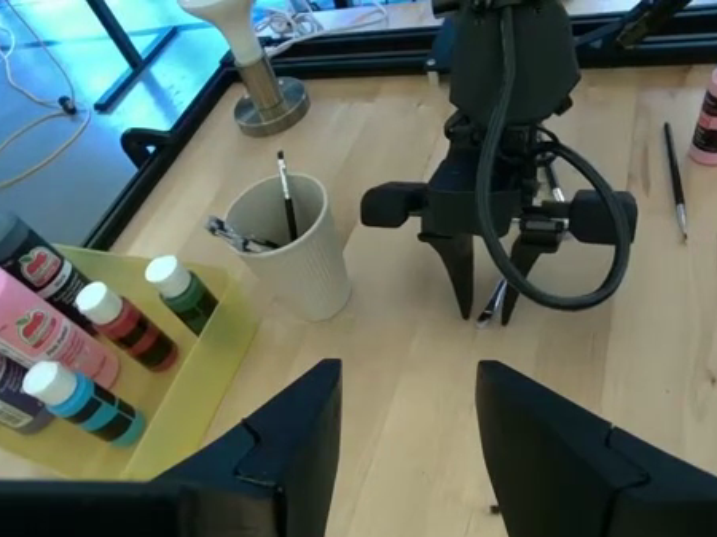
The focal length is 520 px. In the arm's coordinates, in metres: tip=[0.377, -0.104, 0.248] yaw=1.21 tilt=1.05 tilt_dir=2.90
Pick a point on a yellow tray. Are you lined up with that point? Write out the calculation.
Yellow tray: pixel (176, 395)
Going straight down, the gripper lands: below the picture
Offset right in the picture ≈ -0.190 m
Offset up in the picture ≈ 0.121 m
Picture right, in the arm's axes = (cos(yaw), sin(yaw)) = (cos(1.21), sin(1.21)) = (0.353, 0.936)
Picture up, in the arm's axes = (-sin(yaw), cos(yaw)) = (-0.936, 0.353)
Move = offset right * picture right + offset up * picture up = -0.190 * (0.353, 0.936) + 0.121 * (-0.936, 0.353) = (-0.180, -0.135) m
Goal = tip + move = (0.377, -0.104) + (-0.180, -0.135) = (0.197, -0.239) m
Distance to move = sqrt((-0.180)^2 + (-0.135)^2) = 0.225 m
Lined up (within 0.02 m)? 0.225 >= 0.02, so no
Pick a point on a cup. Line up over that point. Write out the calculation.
Cup: pixel (300, 270)
Going straight down, the gripper lands: below the picture
Offset right in the picture ≈ -0.093 m
Offset up in the picture ≈ 0.199 m
Picture right, in the arm's axes = (cos(yaw), sin(yaw)) = (cos(1.21), sin(1.21)) = (0.353, 0.936)
Picture up, in the arm's axes = (-sin(yaw), cos(yaw)) = (-0.936, 0.353)
Move = offset right * picture right + offset up * picture up = -0.093 * (0.353, 0.936) + 0.199 * (-0.936, 0.353) = (-0.219, -0.017) m
Goal = tip + move = (0.377, -0.104) + (-0.219, -0.017) = (0.158, -0.121) m
Distance to move = sqrt((-0.219)^2 + (-0.017)^2) = 0.220 m
Already lined up (within 0.02 m)? 0.220 >= 0.02, so no
